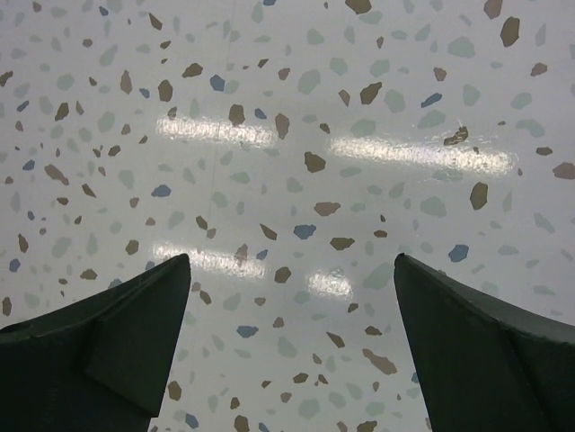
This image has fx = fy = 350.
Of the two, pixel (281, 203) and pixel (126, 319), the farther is pixel (281, 203).
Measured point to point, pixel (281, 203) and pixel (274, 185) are 0.016 metres apart.
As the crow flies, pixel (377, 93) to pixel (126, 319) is 0.246 metres.
